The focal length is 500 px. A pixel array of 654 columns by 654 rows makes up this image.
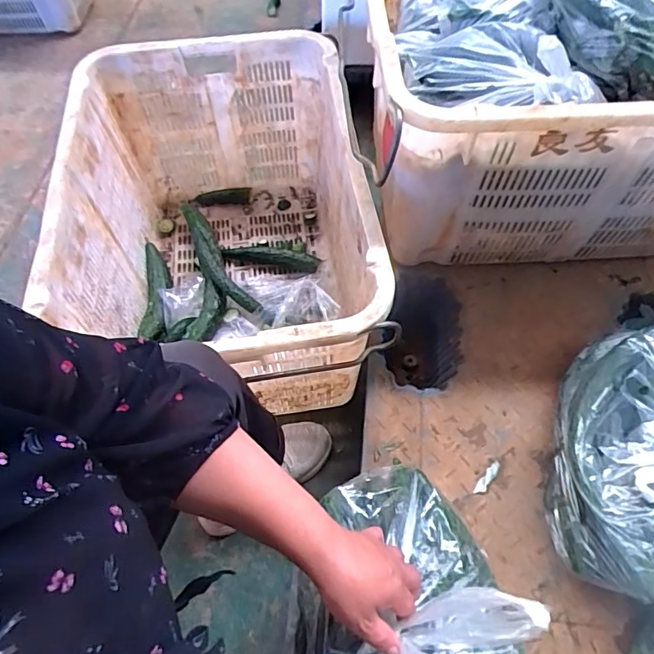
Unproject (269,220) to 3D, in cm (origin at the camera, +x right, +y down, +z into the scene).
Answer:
(-13.2, -24.7, 115.5)

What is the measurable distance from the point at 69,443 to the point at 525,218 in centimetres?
71.6

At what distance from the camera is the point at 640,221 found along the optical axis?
805mm

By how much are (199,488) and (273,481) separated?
62 mm

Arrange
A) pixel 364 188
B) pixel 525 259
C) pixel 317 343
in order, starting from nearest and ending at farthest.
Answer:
pixel 317 343, pixel 364 188, pixel 525 259

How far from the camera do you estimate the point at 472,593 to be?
422mm

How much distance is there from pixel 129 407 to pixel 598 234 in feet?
2.598

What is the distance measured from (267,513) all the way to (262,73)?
0.866 meters

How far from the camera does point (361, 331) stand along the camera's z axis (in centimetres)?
61.7

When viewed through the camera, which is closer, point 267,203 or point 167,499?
point 167,499

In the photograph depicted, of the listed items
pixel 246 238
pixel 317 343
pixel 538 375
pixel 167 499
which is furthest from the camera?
pixel 246 238

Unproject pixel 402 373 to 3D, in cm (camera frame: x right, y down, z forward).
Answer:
(14.6, 9.1, 96.7)

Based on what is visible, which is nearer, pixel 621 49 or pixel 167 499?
pixel 167 499

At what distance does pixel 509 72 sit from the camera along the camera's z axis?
2.224 ft

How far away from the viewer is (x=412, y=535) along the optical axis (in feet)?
1.873

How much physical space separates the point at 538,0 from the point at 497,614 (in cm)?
83.1

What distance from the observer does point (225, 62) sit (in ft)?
3.078

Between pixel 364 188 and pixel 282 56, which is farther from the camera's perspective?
pixel 282 56

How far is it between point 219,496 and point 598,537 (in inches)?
18.43

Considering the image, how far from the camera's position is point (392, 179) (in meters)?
0.743

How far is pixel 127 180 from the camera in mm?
1004

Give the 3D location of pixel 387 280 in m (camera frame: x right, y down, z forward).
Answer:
(0.079, -0.060, 0.646)

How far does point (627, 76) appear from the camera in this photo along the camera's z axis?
0.656 metres
